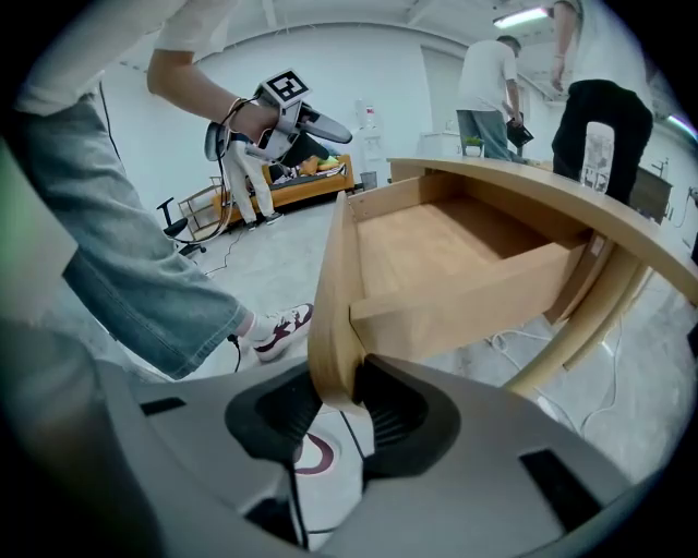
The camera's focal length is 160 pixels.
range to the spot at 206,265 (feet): 4.0
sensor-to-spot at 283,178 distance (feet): 5.8
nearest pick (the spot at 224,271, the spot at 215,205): spot at 224,271
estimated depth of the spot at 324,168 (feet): 5.8
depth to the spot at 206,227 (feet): 6.5
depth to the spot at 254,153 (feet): 0.7
